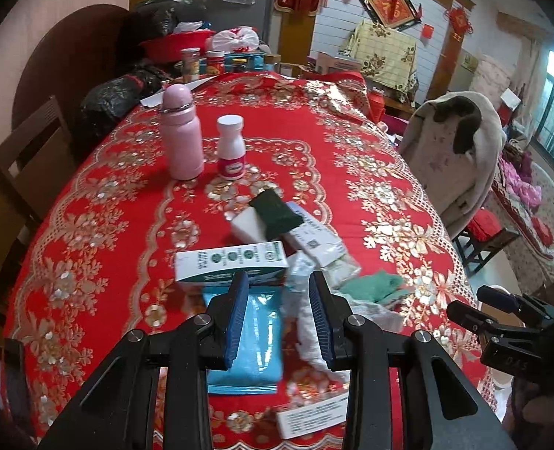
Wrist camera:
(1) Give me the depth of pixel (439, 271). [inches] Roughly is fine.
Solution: ~12 in
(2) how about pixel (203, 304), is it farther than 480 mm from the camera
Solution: no
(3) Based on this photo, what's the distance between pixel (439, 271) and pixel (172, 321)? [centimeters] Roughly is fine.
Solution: ~40 cm
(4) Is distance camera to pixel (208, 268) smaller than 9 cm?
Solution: no
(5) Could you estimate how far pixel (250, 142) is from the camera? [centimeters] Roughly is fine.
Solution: ~48 cm
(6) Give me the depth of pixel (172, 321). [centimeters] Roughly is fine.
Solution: ~23 cm
